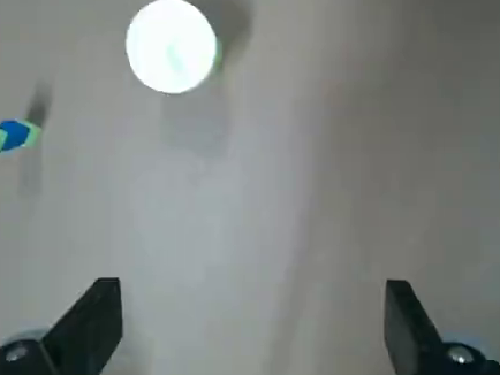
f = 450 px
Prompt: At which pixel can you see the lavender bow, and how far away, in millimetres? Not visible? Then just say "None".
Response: None

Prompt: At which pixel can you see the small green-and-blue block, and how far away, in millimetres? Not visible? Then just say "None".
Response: (x=2, y=138), 413 millimetres

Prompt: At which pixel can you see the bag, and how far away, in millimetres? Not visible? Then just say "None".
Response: None

